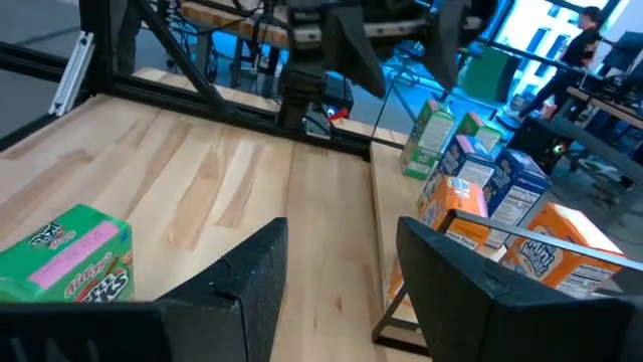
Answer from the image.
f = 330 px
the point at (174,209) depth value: 41.8 centimetres
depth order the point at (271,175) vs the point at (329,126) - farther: the point at (329,126)
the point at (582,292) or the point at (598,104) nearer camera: the point at (582,292)
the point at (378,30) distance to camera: 28.5 centimetres
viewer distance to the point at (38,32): 255.2 centimetres
